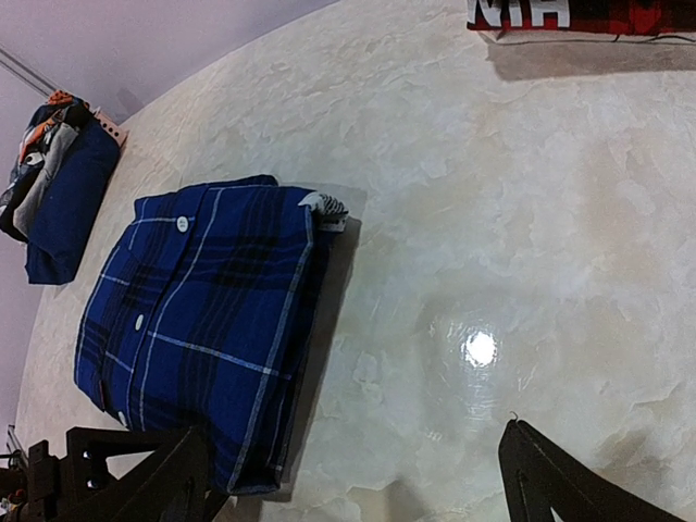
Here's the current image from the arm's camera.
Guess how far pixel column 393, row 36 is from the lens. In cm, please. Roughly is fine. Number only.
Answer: 31
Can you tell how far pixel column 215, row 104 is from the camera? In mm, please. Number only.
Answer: 437
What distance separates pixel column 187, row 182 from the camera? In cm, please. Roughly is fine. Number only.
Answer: 39
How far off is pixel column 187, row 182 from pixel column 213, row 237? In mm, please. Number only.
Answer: 173
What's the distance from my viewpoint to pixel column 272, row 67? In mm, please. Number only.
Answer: 399
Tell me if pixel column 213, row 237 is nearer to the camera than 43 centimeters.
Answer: yes
